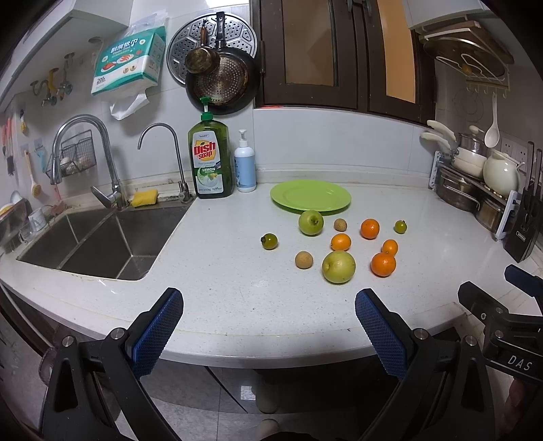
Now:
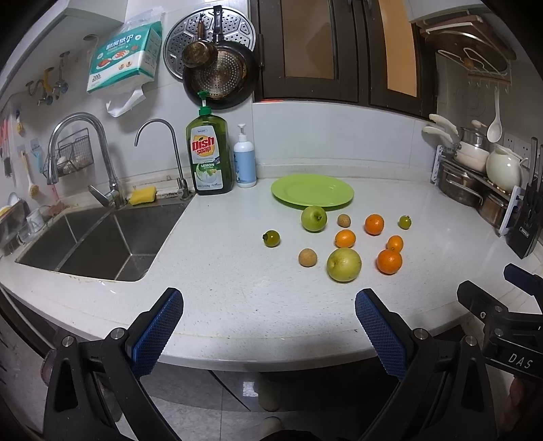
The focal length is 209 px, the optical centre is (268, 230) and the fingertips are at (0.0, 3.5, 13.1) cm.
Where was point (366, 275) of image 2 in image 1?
[360, 278]
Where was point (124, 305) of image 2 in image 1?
[125, 304]
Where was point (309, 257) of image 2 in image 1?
[305, 260]
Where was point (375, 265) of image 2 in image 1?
[369, 268]
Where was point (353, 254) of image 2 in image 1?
[348, 257]
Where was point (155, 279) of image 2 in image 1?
[156, 279]
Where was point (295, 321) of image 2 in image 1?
[290, 319]
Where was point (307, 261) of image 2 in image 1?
[304, 263]
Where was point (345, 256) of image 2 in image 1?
[340, 258]
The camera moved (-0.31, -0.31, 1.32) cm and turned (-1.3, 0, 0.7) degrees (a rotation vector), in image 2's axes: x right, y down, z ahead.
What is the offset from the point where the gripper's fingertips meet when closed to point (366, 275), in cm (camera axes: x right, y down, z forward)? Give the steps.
In image 1: (360, 278)
Lens distortion: small
Corrected for the turn = (360, 278) rotated by (1.3, 0, -0.7) degrees = (360, 272)
Shift in x = 360 - 366 = -6 px, too small to triangulate
Estimated depth: about 29.5 cm
Right of the camera: about 15.2 cm
Down from the camera: about 7.1 cm
Offset = (right, down, depth) - fingertips = (15.2, 7.1, 29.5) - (0.0, 3.5, 13.1) = (15.2, 3.6, 16.4) cm
Would closing now pinch that exact spot? no
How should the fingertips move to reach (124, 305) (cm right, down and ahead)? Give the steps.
In image 1: (125, 304)
Lens distortion: too large to triangulate
Estimated depth: about 25.2 cm
Right of the camera: about -22.5 cm
Down from the camera: about 11.7 cm
Offset = (right, down, depth) - fingertips = (-22.5, 11.7, 25.2) - (0.0, 3.5, 13.1) = (-22.5, 8.2, 12.1) cm
Would closing now pinch that exact spot? no
